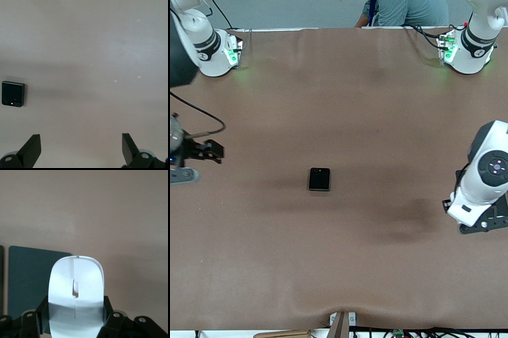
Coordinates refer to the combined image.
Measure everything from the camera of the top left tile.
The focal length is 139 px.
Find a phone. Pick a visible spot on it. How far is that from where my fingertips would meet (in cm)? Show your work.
Where the fingertips would meet: at (81, 136), depth ~ 16.4 cm
Phone: at (13, 94), depth ~ 46.5 cm
Ahead = object depth - fingertip depth = 46.5 - 16.4 = 30.1 cm
Right of the fingertips ~ -25.1 cm
Down from the fingertips ~ -3.2 cm
Total distance = sqrt(ahead**2 + right**2 + down**2) = sqrt(30.1**2 + (-25.1)**2 + (-3.2)**2) = 39.3 cm
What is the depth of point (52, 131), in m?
0.510
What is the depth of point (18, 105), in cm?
47.5
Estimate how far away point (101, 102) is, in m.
0.486
